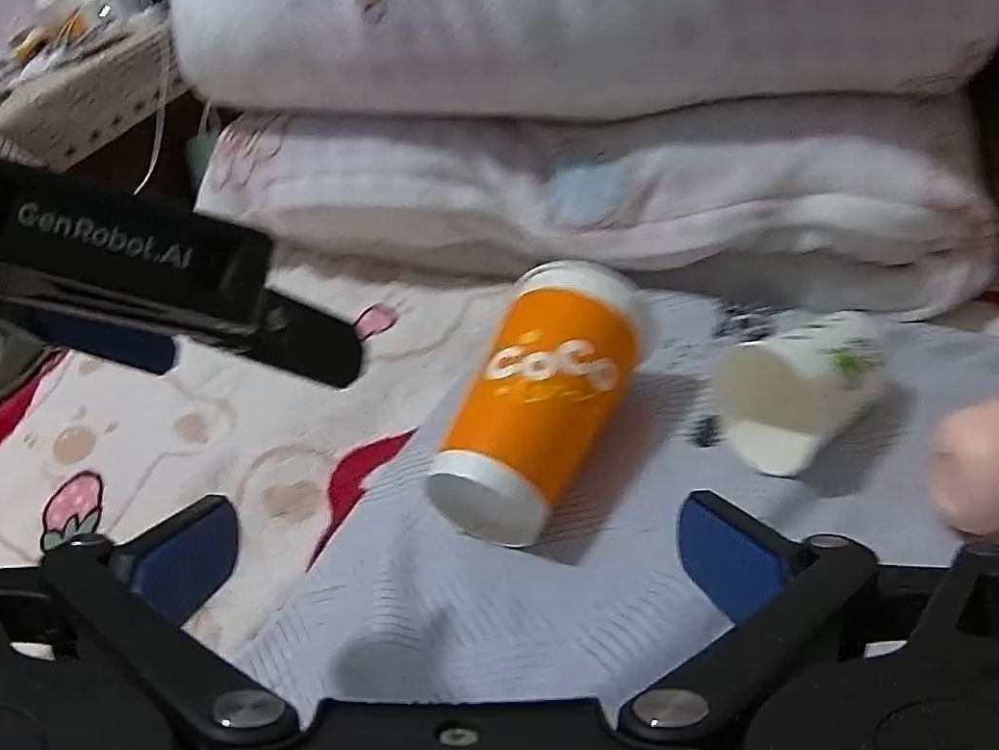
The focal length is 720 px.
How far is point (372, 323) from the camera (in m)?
0.526
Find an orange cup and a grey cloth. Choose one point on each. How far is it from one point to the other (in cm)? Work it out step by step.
Orange cup: pixel (570, 343), depth ≈ 33.9 cm
Grey cloth: pixel (404, 612), depth ≈ 31.2 cm
Difference across the image ≈ 14.6 cm
Depth difference = 33.9 - 31.2 = 2.7 cm
Straight-line distance = √(difference across the image² + depth difference²) = √(14.6² + 2.7²) = 14.8 cm
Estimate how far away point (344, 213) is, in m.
0.519
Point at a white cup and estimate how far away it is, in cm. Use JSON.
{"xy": [789, 391], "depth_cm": 30.1}
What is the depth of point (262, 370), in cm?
50.4
